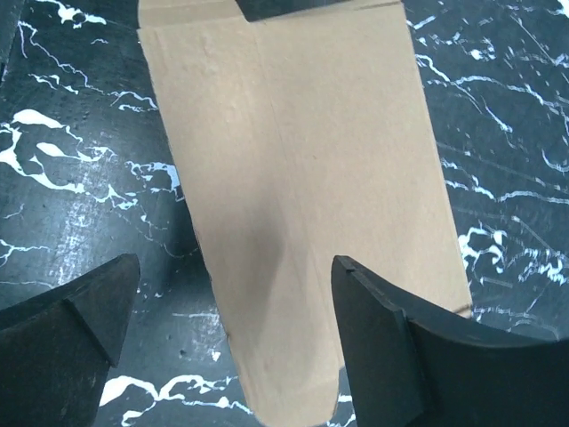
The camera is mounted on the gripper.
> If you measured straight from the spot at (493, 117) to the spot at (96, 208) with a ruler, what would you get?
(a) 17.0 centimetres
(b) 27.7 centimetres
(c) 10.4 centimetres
(b) 27.7 centimetres
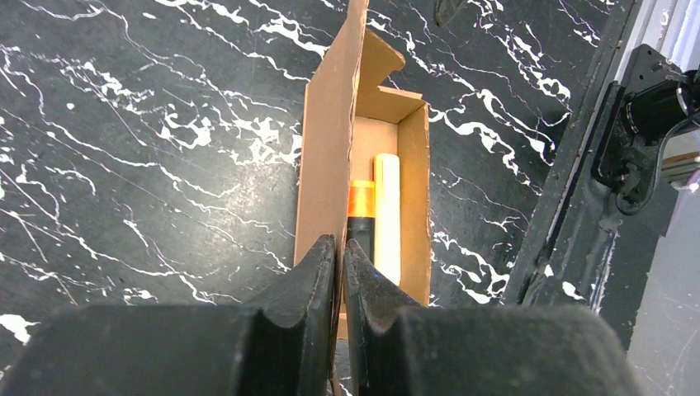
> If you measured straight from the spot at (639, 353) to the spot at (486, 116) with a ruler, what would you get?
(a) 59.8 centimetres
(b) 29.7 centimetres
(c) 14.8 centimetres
(b) 29.7 centimetres
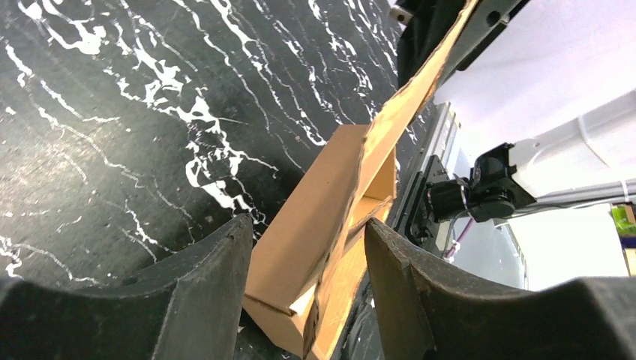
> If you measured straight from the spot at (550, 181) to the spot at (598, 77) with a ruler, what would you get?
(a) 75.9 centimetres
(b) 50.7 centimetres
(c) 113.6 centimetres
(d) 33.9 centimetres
(d) 33.9 centimetres
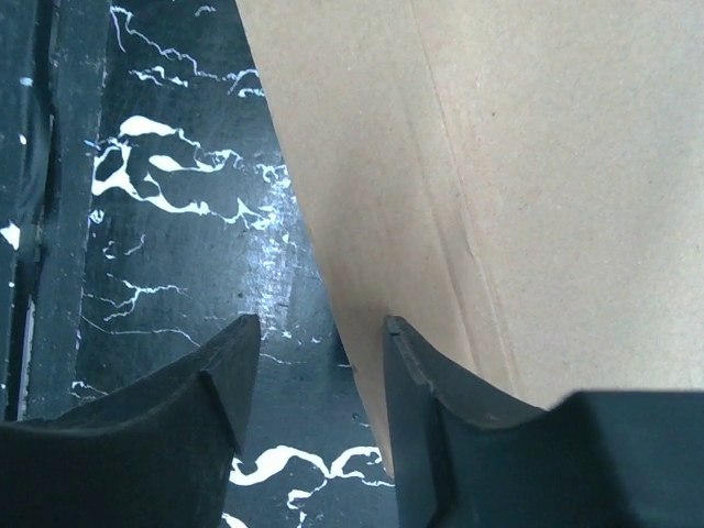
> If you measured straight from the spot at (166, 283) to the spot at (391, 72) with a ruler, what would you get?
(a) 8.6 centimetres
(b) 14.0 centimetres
(b) 14.0 centimetres
